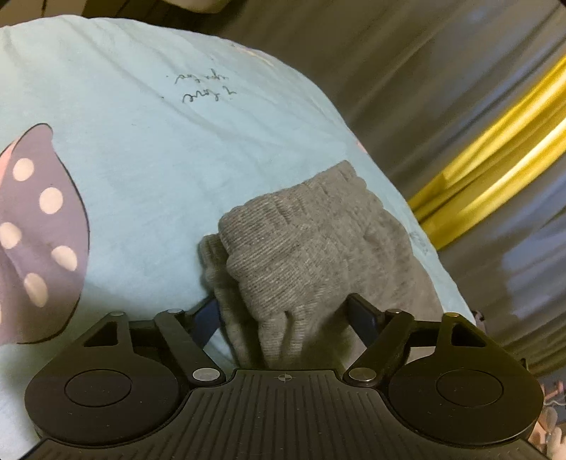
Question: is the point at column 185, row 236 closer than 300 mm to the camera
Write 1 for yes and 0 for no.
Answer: 1

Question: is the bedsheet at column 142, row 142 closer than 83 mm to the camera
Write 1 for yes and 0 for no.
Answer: 0

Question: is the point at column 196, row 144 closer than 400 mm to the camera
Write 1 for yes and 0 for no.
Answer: 1

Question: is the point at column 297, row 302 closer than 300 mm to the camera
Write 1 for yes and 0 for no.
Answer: 1

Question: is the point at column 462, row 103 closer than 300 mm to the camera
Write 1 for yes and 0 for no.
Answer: 0

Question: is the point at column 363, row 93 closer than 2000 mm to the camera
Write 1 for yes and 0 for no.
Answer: 1

